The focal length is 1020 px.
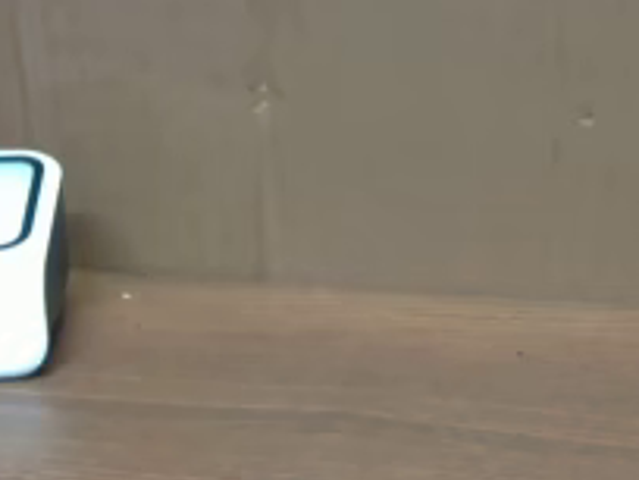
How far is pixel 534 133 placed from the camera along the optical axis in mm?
587

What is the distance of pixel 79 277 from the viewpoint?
26.47 inches

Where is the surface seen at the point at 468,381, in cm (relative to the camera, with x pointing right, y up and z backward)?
(7.9, -7.4, -52.4)

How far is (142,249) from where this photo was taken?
2.216 feet

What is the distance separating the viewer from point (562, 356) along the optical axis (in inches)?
21.59

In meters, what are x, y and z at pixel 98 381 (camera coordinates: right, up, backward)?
(-0.112, -0.074, -0.537)

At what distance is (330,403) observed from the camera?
0.508 meters

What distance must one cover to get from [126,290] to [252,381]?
149 mm

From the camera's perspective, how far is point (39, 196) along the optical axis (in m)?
0.566

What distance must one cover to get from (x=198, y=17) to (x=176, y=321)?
177 millimetres

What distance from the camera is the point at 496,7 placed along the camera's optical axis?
0.567 metres

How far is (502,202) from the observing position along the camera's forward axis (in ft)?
1.986

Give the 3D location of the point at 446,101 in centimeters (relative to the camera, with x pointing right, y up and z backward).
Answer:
(7.5, 7.9, -59.2)

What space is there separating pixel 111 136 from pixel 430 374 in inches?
10.12

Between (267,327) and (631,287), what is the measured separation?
221 mm

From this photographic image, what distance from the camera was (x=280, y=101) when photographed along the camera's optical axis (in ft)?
2.023

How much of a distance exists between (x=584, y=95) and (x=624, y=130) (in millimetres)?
31

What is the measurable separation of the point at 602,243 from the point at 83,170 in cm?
32.7
